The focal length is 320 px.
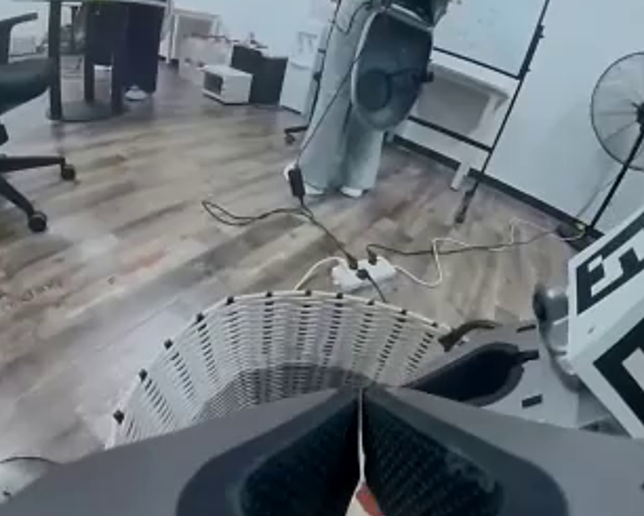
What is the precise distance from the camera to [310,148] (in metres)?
1.36

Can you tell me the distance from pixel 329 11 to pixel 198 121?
1639 millimetres

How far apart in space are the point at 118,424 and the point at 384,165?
7.119ft

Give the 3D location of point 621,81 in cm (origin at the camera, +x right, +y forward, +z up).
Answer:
(195.4, 137.7, 115.0)

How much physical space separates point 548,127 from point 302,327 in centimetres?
262.6

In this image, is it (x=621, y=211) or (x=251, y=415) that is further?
(x=621, y=211)

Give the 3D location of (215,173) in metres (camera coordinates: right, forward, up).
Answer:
(-0.504, 1.443, 0.390)

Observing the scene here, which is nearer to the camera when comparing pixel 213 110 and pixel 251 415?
pixel 251 415

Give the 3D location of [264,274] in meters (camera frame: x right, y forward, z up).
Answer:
(-0.177, 0.973, -0.052)

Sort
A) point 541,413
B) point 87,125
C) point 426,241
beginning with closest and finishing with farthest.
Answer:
point 541,413 → point 426,241 → point 87,125

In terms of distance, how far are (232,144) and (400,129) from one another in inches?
62.73

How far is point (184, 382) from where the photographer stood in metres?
0.30

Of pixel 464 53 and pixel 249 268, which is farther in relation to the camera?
pixel 464 53

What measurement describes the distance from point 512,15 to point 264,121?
1855mm

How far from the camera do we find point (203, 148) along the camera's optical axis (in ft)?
5.44

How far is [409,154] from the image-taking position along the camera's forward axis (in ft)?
8.36

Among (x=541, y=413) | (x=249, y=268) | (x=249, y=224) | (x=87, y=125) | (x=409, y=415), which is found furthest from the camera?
(x=87, y=125)

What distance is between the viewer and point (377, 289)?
1.03 m

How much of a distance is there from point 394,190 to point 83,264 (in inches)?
60.49

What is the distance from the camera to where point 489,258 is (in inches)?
54.34

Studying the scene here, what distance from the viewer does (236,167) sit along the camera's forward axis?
155.6 cm

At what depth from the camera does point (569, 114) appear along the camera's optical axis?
1.86 m

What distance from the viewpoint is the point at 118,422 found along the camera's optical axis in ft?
0.68
